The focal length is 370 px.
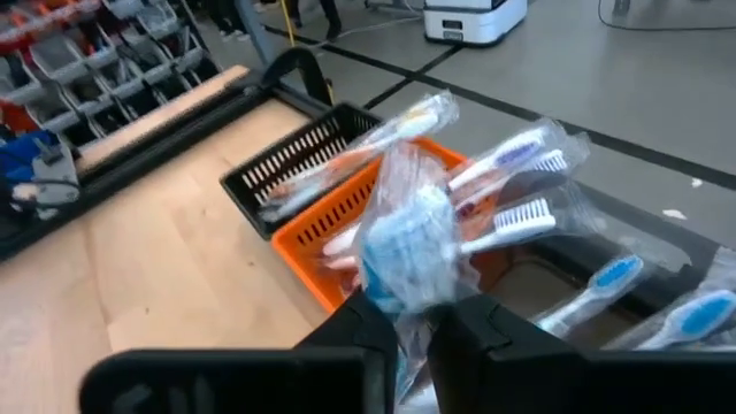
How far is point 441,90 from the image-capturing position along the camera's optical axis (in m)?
1.99

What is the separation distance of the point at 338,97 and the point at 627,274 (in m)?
2.13

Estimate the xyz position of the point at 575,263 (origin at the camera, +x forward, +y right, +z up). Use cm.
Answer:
(24.3, 13.6, -3.7)

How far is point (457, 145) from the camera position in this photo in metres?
1.66

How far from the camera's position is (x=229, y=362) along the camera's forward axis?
0.03 metres

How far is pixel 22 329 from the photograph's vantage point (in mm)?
358

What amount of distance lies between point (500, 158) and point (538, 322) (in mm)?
104

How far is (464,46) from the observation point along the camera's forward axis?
226.7cm

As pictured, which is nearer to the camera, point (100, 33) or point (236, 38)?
point (100, 33)

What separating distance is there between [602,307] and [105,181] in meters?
0.55

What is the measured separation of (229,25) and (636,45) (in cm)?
289.3

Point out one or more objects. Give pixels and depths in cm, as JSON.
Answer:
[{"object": "black bin", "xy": [289, 167], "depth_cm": 37.9}]

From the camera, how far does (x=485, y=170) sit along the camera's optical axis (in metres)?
0.25

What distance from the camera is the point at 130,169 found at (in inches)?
19.05

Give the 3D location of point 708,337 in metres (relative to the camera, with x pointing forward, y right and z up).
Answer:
(0.160, 0.148, -0.056)

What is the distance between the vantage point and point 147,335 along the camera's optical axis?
318 millimetres

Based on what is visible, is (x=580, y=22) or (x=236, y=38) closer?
(x=580, y=22)

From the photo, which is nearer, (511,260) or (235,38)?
(511,260)
